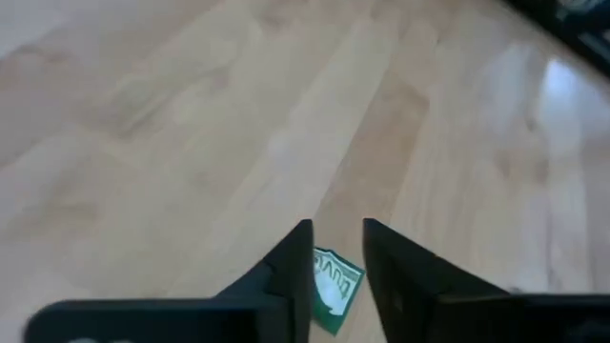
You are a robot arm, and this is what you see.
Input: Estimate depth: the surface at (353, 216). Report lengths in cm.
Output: About 20 centimeters.
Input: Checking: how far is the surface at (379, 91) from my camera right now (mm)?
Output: About 259 millimeters.
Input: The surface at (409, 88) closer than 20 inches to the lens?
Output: Yes.
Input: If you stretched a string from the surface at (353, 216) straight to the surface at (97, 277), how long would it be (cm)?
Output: About 14 centimeters.
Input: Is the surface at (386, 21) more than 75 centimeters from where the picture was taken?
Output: No.
